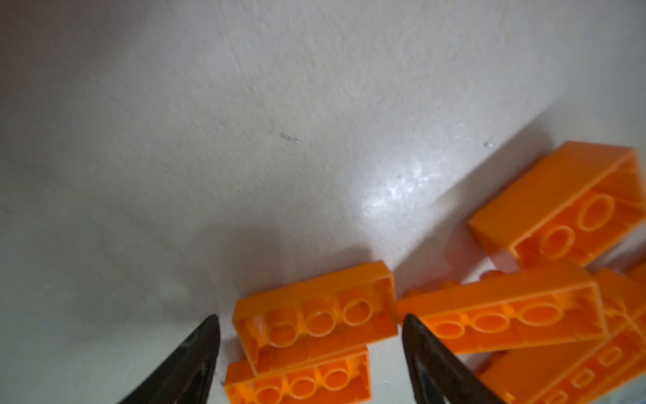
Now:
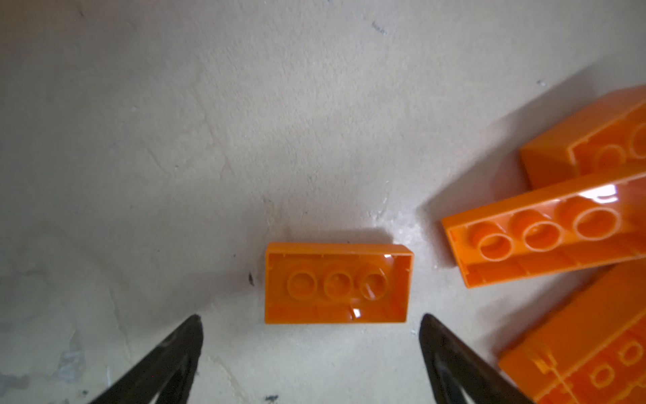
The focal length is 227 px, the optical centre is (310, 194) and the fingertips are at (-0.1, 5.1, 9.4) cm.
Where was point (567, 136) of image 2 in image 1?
[511, 224]
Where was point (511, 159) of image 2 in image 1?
[462, 226]
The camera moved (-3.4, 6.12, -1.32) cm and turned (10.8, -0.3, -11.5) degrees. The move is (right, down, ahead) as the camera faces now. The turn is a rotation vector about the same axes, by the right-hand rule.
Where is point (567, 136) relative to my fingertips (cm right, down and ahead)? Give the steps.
Match in image 1: (511, 224)
Lens distortion: small
Corrected for the turn = (511, 224) rotated by (-10.8, 0.3, 11.5) degrees = (511, 312)
Disparity in y = 312 - 136 = 176 px
Pixels from centre = 312 - 194 = 118 px
Depth = (focal length · move down - pixels from centre · move ahead) / disparity = (227 · 6.12 - 118 · (-1.32)) / 176 = (1389.24 - (-155.76)) / 176 = 1545 / 176 = 8.8 cm
Right of the camera ≈ 10.0 cm
Down from the camera ≈ -2.1 cm
From the fingertips = (right, down, depth) - fingertips = (10.0, -2.1, 8.8) - (-0.1, 5.1, 9.4) = (10.1, -7.2, -0.6) cm
Between the fingers? no
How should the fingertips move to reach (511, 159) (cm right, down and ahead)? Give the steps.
Match in image 1: (462, 226)
Lens distortion: small
Corrected for the turn = (462, 226) rotated by (-10.8, 0.3, 11.5) degrees = (458, 304)
Disparity in y = 304 - 159 = 145 px
Pixels from centre = 304 - 194 = 110 px
Depth = (focal length · move down - pixels from centre · move ahead) / disparity = (227 · 6.12 - 110 · (-1.32)) / 145 = (1389.24 - (-145.2)) / 145 = 1534.44 / 145 = 10.6 cm
Right of the camera = (x - centre x) · depth / focal length = (511 - 310) · 10.6 / 227 = 9.4 cm
Down from the camera = (y - centre y) · depth / focal length = (159 - 194) · 10.6 / 227 = -1.6 cm
From the fingertips = (right, down, depth) - fingertips = (9.4, -1.6, 10.6) - (-0.1, 5.1, 9.4) = (9.5, -6.7, 1.2) cm
Between the fingers? no
